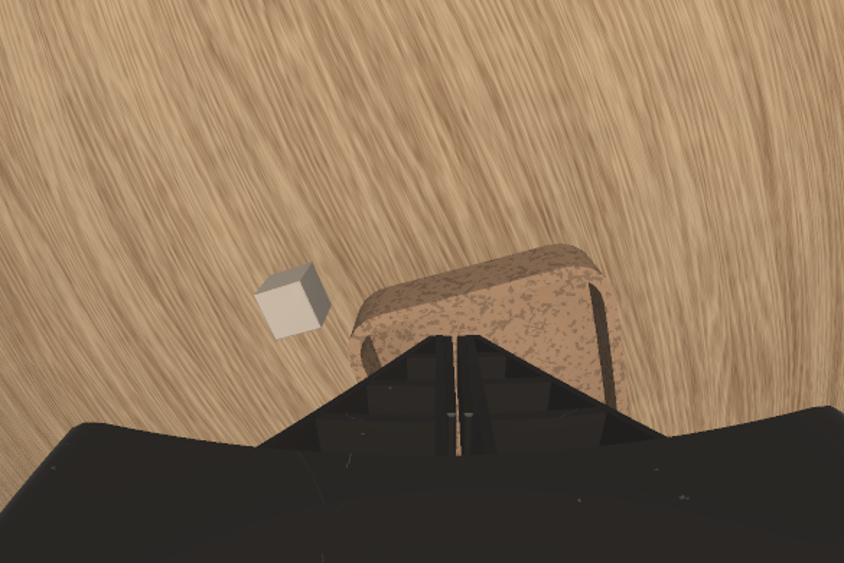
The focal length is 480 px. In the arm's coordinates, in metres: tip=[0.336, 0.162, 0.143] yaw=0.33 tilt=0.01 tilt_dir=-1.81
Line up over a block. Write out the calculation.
Block: pixel (293, 300)
Going straight down, the gripper lands at: (445, 197)
Offset right in the image ≈ -0.078 m
Offset up in the image ≈ -0.046 m
Image right, in the arm's axes = (cos(yaw), sin(yaw)) = (cos(0.33), sin(0.33)) = (0.946, 0.324)
Image up, in the arm's axes = (-sin(yaw), cos(yaw)) = (-0.324, 0.946)
Move = offset right · image right + offset up · image up = -0.078 · (0.946, 0.324) + (-0.046) · (-0.324, 0.946) = (-0.059, -0.069) m
Goal = tip + move = (0.336, 0.162) + (-0.059, -0.069) = (0.277, 0.093) m
Distance to move = √((-0.059)² + (-0.069)²) = 0.091 m
Lined up before the move (within 0.02 m)? 0.091 ≥ 0.02, so no
